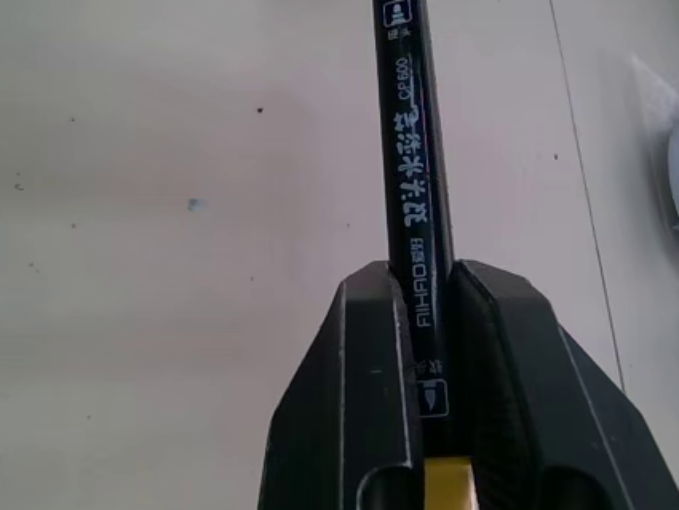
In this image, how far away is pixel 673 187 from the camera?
363 millimetres

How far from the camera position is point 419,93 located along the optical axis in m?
0.103

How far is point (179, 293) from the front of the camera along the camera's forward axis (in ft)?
0.533

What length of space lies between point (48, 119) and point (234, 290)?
0.063 m

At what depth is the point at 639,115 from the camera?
362mm

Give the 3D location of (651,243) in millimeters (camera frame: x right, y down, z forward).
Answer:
(167, -6, 338)

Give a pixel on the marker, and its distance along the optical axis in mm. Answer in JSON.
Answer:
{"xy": [409, 136], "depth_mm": 100}

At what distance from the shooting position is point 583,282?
11.33 inches

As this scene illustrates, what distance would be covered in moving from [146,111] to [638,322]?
0.843 feet

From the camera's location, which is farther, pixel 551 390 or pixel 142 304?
pixel 142 304

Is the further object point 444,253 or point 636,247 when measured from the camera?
point 636,247

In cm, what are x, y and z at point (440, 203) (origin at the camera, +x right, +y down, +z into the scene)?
(1.5, -0.8, 9.7)

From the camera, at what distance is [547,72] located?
308 mm

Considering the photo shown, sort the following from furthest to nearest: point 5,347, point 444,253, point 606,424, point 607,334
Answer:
point 607,334 → point 5,347 → point 444,253 → point 606,424

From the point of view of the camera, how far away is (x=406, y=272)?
0.093 metres

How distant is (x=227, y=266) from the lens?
0.566ft

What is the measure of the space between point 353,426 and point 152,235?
114 millimetres

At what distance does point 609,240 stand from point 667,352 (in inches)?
2.74
